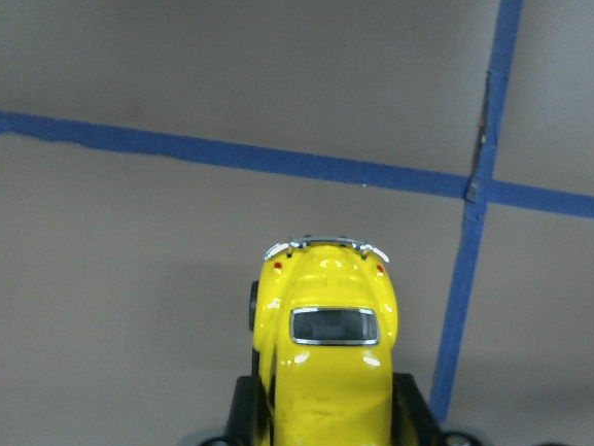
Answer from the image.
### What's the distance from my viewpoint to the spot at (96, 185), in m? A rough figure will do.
0.19m

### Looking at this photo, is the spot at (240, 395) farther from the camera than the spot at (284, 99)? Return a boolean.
False

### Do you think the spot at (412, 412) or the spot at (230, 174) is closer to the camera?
The spot at (412, 412)

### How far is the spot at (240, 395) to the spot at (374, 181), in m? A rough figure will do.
0.10m

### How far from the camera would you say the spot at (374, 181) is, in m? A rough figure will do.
0.20m

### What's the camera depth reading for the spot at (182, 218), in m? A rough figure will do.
0.19m

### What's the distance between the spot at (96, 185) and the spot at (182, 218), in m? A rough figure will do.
0.04m

